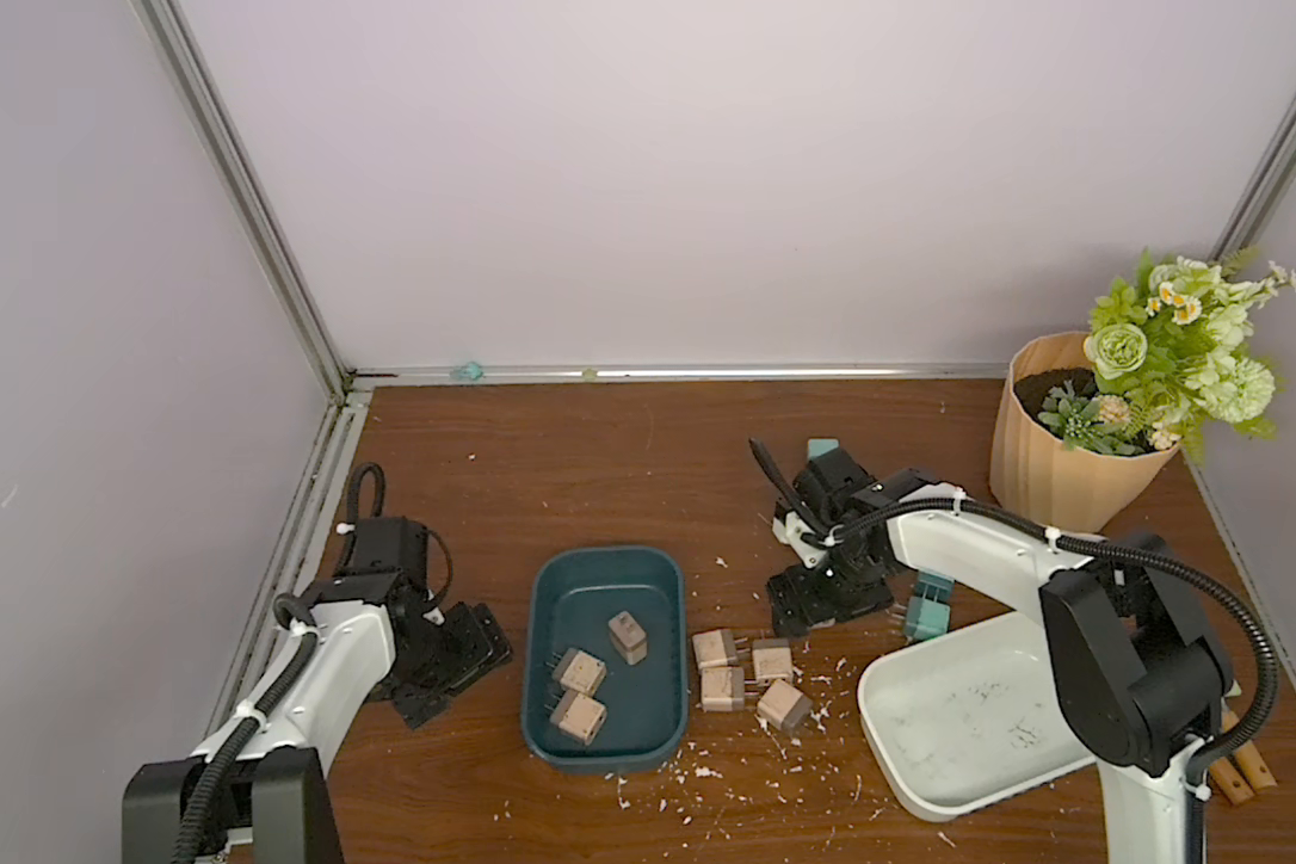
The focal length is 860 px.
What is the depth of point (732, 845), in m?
0.830
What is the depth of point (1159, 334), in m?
0.877
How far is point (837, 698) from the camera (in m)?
0.926
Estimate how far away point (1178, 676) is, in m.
0.545
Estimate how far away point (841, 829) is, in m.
0.839
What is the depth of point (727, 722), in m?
0.906
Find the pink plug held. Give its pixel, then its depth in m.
(579, 668), 0.916 m
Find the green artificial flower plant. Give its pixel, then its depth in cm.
(1166, 350), 87.1 cm
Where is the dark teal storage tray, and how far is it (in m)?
(576, 593), 0.995 m
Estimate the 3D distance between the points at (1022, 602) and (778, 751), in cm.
37.8
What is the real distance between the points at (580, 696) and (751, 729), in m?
0.182
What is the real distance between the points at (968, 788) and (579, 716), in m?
0.399
